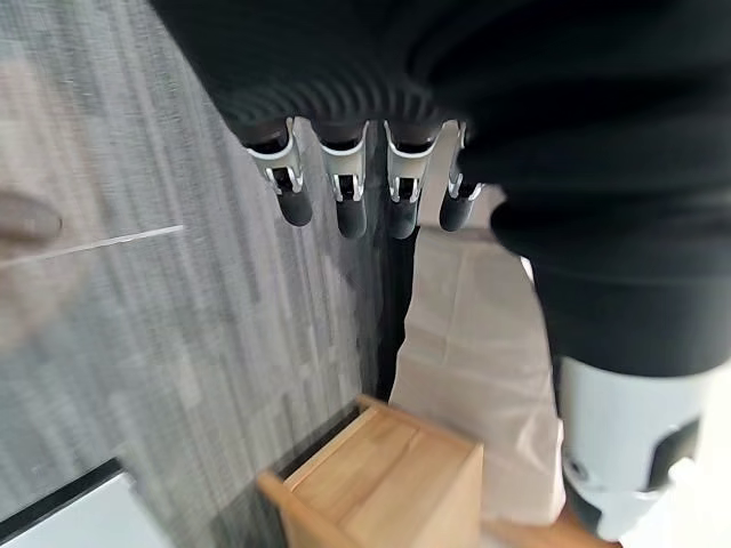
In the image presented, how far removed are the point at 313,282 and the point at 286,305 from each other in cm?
8.8

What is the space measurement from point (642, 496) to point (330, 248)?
0.81 meters

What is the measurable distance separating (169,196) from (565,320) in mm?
656

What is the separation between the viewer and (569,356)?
0.243 ft

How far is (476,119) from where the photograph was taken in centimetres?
6.0

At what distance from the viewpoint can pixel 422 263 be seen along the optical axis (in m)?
0.81

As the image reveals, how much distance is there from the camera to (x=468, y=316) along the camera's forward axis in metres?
0.79

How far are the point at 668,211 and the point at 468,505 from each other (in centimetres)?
97.3

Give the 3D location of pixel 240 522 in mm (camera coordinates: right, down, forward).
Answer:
(-304, 522, 820)

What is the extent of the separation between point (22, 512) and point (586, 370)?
78.1cm

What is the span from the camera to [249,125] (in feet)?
0.27

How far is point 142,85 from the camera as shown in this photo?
0.53m

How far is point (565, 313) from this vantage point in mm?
69

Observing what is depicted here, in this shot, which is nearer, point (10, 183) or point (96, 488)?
point (10, 183)

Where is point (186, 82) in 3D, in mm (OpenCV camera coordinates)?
(-297, -338, 570)

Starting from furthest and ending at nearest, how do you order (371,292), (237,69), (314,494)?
(371,292) > (314,494) > (237,69)

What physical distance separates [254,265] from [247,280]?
3.3 cm

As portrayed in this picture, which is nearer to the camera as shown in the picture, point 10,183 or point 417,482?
point 10,183

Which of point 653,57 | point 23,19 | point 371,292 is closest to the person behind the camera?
point 653,57

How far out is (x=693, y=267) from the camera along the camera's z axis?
0.174 ft

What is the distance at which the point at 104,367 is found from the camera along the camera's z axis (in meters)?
0.57

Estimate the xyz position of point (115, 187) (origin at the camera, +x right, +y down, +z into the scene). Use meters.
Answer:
(-0.381, -0.159, 0.531)

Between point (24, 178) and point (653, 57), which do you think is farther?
point (24, 178)
